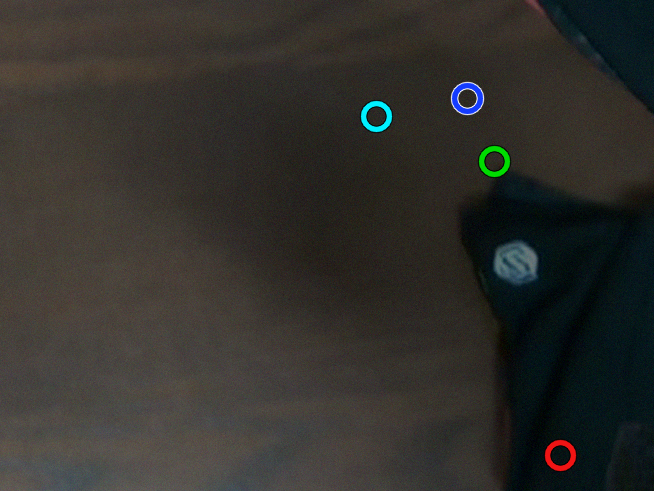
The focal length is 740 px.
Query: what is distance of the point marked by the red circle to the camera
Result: 0.309 metres
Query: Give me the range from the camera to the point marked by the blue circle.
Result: 0.375 metres
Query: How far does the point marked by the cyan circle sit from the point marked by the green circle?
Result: 0.061 metres
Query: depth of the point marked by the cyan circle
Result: 0.367 metres
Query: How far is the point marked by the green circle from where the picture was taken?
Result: 0.366 metres
